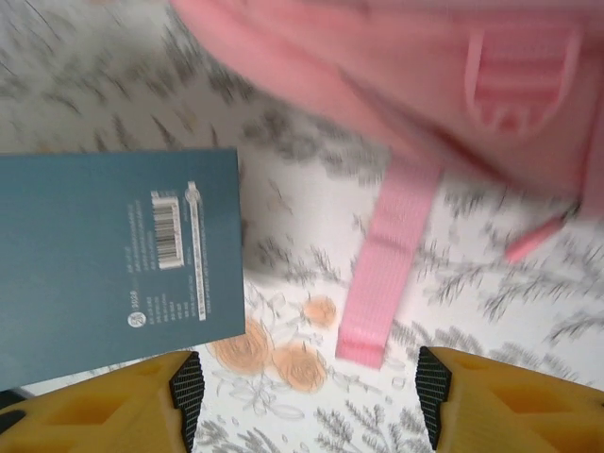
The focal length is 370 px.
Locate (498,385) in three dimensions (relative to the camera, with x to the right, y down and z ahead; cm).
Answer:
(3.7, 3.1, 7.0)

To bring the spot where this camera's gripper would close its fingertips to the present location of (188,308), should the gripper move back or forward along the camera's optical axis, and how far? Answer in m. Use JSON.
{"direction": "forward", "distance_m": 0.073}

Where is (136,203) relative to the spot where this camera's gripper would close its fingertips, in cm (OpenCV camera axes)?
(-6.8, -4.5, 5.2)

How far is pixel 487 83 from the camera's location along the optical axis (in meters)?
0.13

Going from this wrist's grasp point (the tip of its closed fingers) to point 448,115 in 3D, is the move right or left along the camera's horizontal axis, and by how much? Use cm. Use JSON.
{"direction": "right", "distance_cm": 5.3}

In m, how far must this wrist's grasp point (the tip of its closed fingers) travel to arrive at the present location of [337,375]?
0.13

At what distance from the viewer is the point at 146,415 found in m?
0.06

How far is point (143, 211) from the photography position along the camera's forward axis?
5.79 inches

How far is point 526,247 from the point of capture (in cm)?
17.2

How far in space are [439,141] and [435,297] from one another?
8.2 centimetres

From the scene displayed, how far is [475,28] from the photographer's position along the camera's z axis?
0.425 feet

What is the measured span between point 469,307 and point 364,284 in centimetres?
5.3

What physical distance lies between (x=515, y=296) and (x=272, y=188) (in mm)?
136

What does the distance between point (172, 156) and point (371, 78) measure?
0.09m

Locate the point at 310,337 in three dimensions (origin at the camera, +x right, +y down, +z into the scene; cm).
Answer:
(0.4, 6.4, 21.2)

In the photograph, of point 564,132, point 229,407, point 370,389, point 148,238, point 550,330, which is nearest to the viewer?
point 564,132

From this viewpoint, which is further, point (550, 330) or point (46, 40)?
point (46, 40)

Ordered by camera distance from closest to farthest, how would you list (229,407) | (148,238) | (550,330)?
(148,238), (550,330), (229,407)

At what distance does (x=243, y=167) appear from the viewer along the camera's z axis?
8.41 inches

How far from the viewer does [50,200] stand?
0.13 m

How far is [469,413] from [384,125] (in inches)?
4.71

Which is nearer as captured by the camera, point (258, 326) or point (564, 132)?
point (564, 132)

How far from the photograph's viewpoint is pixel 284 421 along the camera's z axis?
0.736 ft

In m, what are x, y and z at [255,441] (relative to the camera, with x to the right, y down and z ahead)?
(-0.032, 0.137, 0.233)

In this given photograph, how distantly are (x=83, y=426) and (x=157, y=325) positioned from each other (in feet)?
0.35

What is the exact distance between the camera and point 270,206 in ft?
0.69

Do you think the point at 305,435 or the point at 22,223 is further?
the point at 305,435
